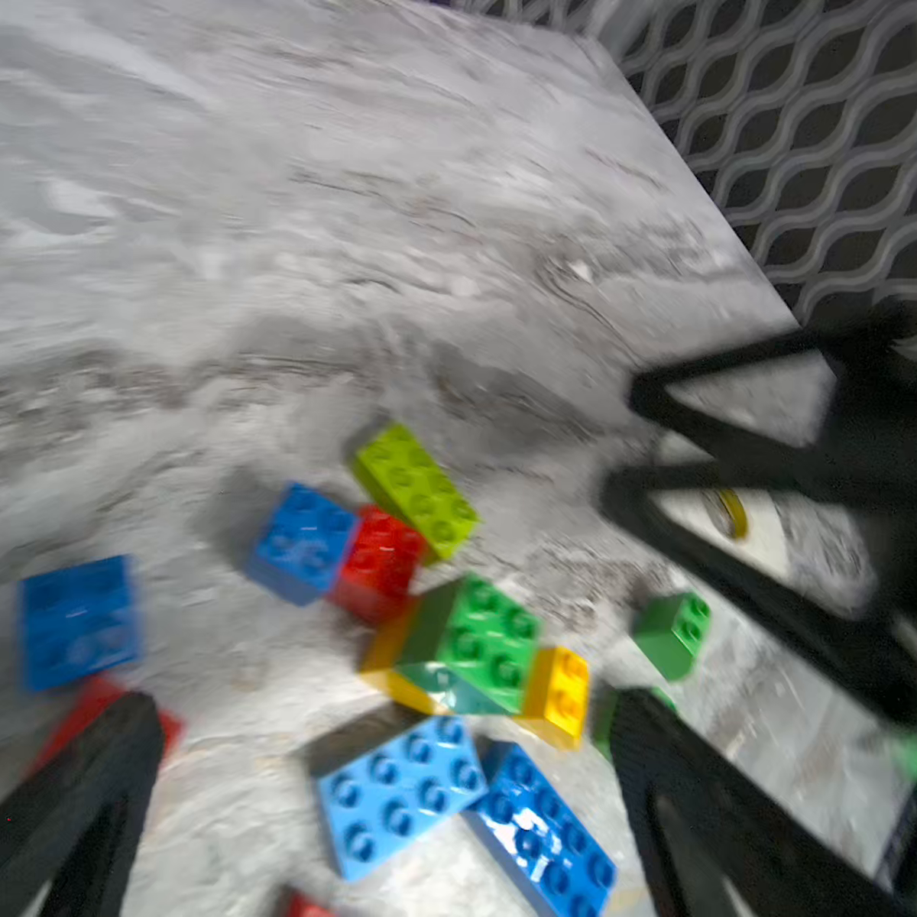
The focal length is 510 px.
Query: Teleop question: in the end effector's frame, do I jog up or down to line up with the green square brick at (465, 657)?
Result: down
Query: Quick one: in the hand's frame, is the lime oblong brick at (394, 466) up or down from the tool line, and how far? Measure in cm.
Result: 3.9 cm down
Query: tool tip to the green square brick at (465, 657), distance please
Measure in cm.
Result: around 7.5 cm
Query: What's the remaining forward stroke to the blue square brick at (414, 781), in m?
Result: around 0.058 m
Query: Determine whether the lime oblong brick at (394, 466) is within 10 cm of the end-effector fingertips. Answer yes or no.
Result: no
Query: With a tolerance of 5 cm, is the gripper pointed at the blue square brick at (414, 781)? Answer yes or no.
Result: no
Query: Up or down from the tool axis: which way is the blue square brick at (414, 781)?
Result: down
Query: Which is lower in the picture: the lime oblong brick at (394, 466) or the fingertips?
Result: the fingertips
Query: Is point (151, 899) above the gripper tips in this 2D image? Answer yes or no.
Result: no
